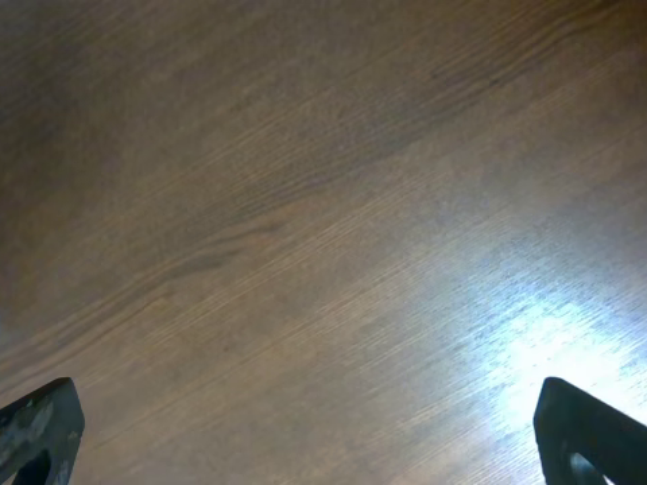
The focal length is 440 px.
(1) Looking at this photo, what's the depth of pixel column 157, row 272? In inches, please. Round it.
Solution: 13 in.
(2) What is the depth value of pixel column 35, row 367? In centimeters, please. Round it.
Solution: 33 cm.
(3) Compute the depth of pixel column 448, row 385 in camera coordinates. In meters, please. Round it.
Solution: 0.34 m.
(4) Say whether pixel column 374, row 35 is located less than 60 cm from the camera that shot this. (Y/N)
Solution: Y.
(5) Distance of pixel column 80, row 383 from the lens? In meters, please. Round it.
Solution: 0.33 m.
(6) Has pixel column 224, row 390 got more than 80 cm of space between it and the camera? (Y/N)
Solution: N.
